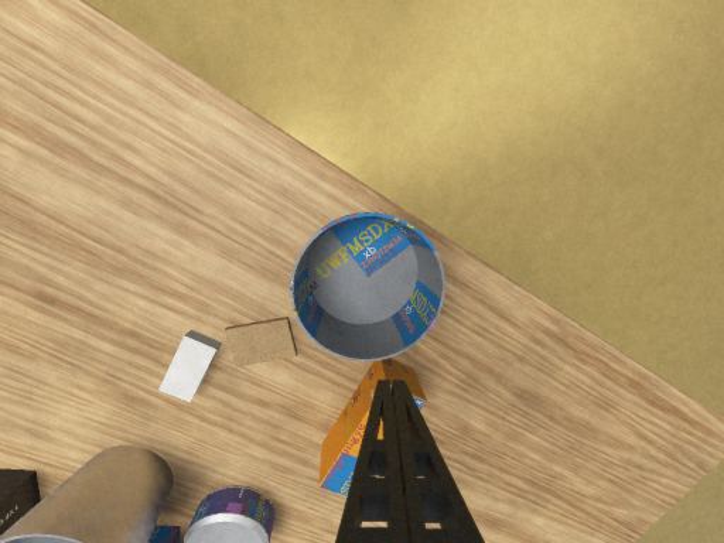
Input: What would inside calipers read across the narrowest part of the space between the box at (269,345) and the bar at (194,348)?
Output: 0.009m
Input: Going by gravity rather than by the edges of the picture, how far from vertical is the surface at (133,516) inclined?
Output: 7°
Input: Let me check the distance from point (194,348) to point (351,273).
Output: 0.157m
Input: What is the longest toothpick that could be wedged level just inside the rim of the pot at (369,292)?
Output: 0.107m
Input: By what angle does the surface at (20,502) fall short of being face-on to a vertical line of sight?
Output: 90°
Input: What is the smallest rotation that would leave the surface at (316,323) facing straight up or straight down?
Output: 87°
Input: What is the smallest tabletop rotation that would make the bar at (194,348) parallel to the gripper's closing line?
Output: 60°
